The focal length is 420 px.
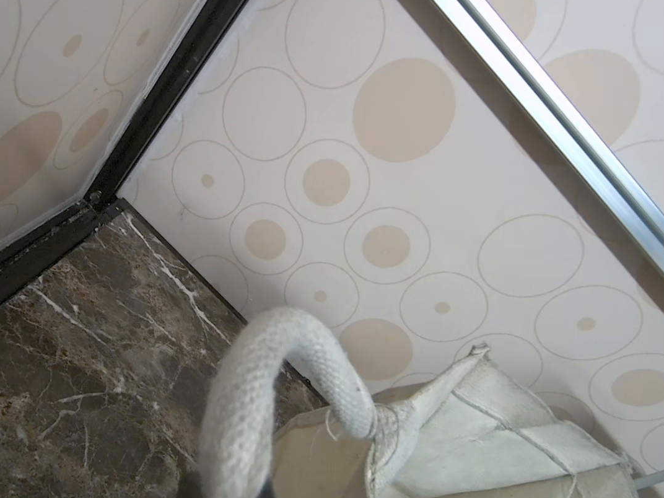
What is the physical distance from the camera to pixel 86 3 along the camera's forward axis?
9.58 inches

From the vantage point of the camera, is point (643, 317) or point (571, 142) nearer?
point (571, 142)

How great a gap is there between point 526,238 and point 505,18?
22.8 centimetres

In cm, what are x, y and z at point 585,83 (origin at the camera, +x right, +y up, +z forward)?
(23.4, 15.0, 48.9)

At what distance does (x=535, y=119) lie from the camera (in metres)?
0.47

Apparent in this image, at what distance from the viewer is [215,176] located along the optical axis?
54.5 cm

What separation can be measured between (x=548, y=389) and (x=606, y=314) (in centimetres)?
12.1

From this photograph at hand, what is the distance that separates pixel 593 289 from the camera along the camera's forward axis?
586mm

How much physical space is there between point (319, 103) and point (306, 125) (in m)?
0.03

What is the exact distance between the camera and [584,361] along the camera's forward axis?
0.63m

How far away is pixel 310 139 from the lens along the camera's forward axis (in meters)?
0.52

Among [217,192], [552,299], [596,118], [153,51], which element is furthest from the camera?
[552,299]

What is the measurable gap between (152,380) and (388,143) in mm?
366

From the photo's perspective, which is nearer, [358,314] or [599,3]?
[599,3]

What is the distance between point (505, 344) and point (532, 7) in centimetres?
37.1

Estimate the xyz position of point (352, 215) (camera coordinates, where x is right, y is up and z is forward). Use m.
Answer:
(0.019, 0.040, 0.560)

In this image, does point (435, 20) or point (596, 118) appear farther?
point (596, 118)

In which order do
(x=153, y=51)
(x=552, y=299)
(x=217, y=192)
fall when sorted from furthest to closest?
(x=552, y=299), (x=217, y=192), (x=153, y=51)

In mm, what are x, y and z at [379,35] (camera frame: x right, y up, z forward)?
(43, 211, 474)

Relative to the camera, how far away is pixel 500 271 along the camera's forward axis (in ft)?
1.91

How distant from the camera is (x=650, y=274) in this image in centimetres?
57.1

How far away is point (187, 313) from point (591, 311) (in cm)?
49.0

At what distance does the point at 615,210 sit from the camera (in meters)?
0.51
